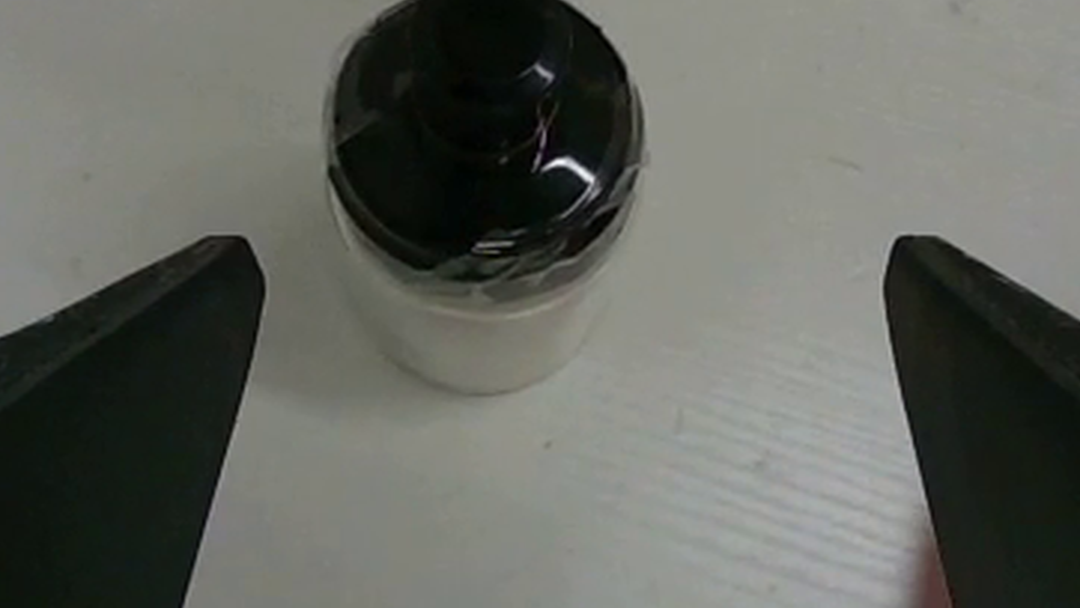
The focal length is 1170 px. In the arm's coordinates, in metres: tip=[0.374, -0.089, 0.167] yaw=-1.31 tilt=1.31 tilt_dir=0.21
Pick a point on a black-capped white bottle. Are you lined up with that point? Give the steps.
Black-capped white bottle: pixel (484, 171)
Going straight down, the gripper lands at: (495, 458)
Error right in the picture ≈ -0.010 m
Error up in the picture ≈ 0.029 m
Picture right, in the arm's axes = (cos(yaw), sin(yaw)) = (cos(-1.31), sin(-1.31)) = (0.258, -0.966)
Picture up, in the arm's axes = (-sin(yaw), cos(yaw)) = (0.966, 0.258)
Move = error right × picture right + error up × picture up = -0.010 × (0.258, -0.966) + 0.029 × (0.966, 0.258) = (0.025, 0.017) m
New position = tip + move = (0.374, -0.089) + (0.025, 0.017) = (0.399, -0.072) m
Distance to move = √(0.025² + 0.017²) = 0.030 m
Lined up (within 0.02 m)? 0.030 ≥ 0.02, so no
